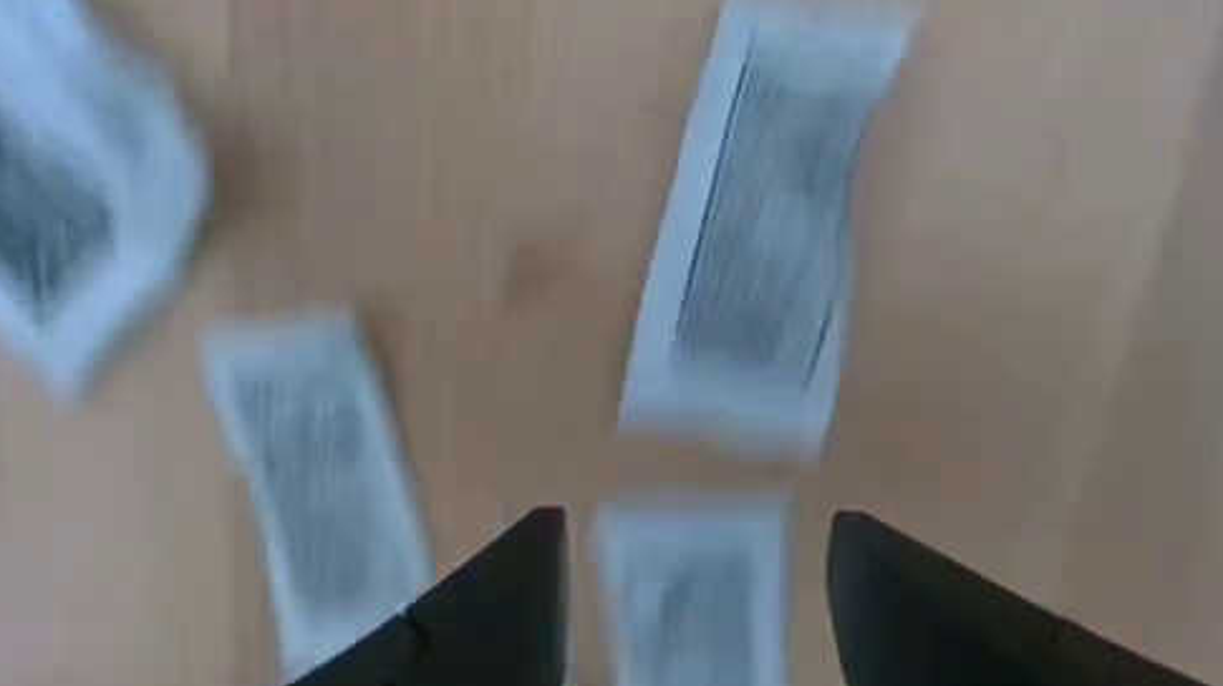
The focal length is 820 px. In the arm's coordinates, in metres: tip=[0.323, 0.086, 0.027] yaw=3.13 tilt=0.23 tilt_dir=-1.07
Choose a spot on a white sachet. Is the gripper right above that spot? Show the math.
White sachet: pixel (21, 139)
Where the gripper would land: (702, 519)
Offset right in the image ≈ -0.114 m
Offset up in the image ≈ 0.063 m
Image right, in the arm's axes = (cos(yaw), sin(yaw)) = (cos(3.13), sin(3.13)) = (-1.000, 0.012)
Image up, in the arm's axes = (-sin(yaw), cos(yaw)) = (-0.012, -1.000)
Move = offset right · image right + offset up · image up = -0.114 · (-1.000, 0.012) + 0.063 · (-0.012, -1.000) = (0.113, -0.064) m
New position = tip + move = (0.323, 0.086) + (0.113, -0.064) = (0.436, 0.022) m
Length of the move = √(0.113² + (-0.064)²) = 0.130 m
Lined up (within 0.02 m)? 0.130 ≥ 0.02, so no
